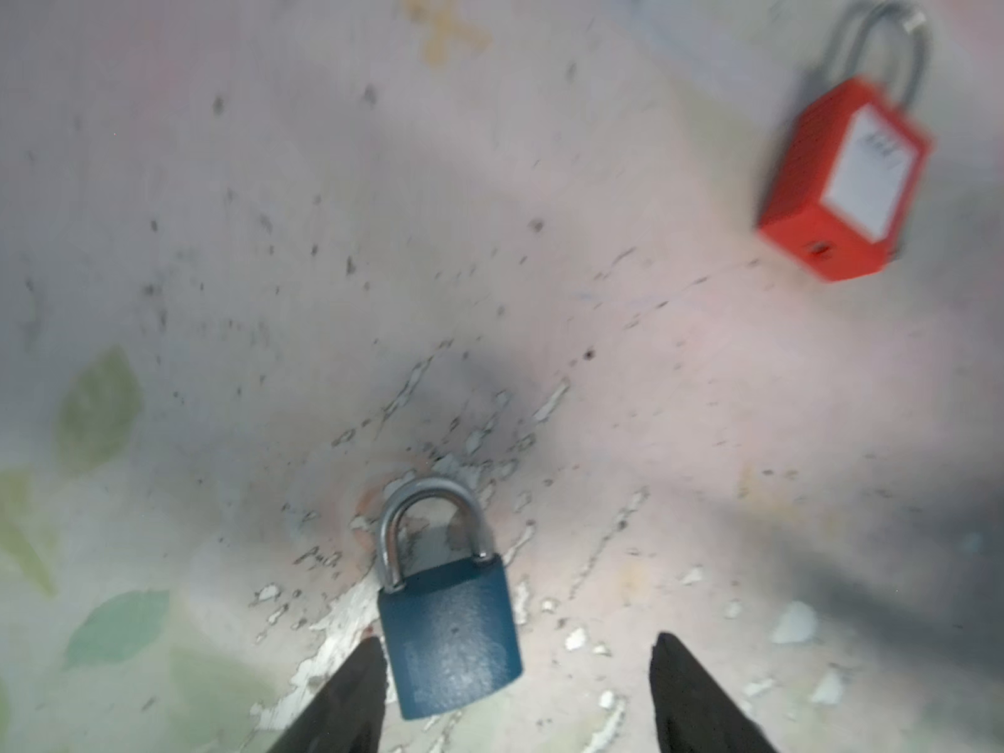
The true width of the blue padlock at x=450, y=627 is 37 mm.
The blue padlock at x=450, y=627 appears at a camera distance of 120 mm.
